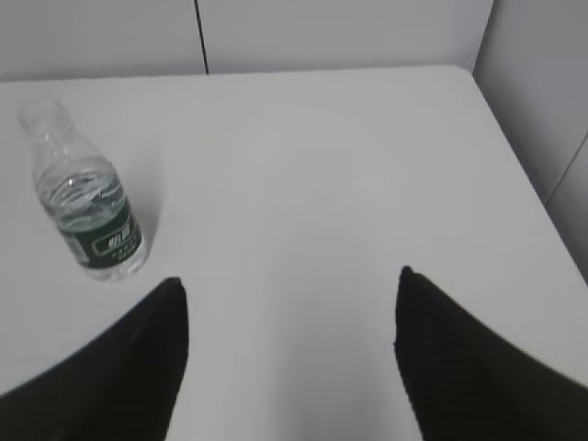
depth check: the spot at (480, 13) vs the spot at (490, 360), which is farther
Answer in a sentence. Out of the spot at (480, 13) and the spot at (490, 360), the one further from the camera is the spot at (480, 13).
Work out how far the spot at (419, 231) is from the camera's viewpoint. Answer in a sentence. Looking through the camera, the spot at (419, 231) is about 46.1 cm away.
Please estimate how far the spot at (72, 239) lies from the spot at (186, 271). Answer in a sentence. The 3D distance between the spot at (72, 239) and the spot at (186, 271) comes to 10.6 cm.
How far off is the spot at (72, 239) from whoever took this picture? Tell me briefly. The depth of the spot at (72, 239) is 36.8 cm.
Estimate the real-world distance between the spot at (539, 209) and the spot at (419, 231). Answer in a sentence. The segment joining the spot at (539, 209) and the spot at (419, 231) has a length of 13.4 cm.
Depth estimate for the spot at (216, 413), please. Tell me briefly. The spot at (216, 413) sits 34.4 cm from the camera.
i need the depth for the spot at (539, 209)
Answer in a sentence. From the lens, the spot at (539, 209) is about 47.9 cm away.
